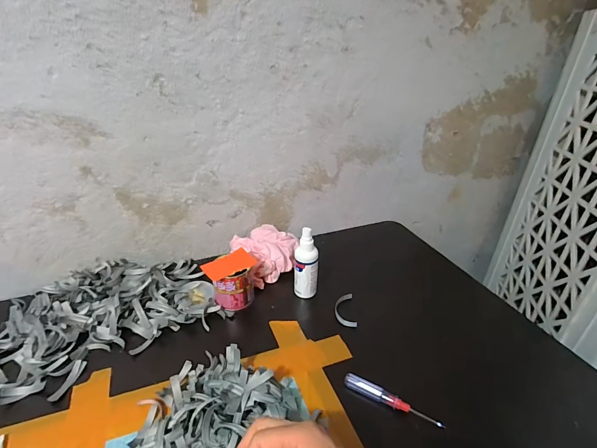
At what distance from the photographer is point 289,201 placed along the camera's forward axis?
67.0cm

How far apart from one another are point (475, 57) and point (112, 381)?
877 millimetres

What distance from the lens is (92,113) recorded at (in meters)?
0.472

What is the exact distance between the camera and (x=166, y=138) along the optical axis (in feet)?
1.727

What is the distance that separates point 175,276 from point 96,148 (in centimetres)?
25.1

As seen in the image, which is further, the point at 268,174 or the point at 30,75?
the point at 268,174

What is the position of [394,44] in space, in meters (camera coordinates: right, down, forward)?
(0.178, -0.334, 0.595)

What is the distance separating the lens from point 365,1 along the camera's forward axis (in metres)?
0.542

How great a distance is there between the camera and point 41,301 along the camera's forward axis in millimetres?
522

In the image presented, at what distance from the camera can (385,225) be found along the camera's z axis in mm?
794

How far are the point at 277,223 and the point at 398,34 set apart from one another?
1.402 feet

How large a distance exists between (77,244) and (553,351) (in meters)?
0.779

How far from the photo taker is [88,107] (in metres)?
0.466

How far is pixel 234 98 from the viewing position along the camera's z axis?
1.762 ft

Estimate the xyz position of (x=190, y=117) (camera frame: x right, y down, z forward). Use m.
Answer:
(-0.177, -0.175, 0.525)

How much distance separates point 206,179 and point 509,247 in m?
0.782

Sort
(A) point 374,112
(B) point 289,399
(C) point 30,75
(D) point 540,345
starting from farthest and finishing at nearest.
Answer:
(A) point 374,112 > (D) point 540,345 > (C) point 30,75 > (B) point 289,399

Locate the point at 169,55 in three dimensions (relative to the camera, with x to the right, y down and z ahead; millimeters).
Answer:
(-191, -251, 476)

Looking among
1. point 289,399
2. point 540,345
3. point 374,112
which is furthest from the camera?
point 374,112

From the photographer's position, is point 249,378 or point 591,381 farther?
point 591,381

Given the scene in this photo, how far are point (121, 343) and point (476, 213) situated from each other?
964 millimetres

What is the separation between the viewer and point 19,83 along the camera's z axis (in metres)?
0.428

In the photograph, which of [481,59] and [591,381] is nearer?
[591,381]
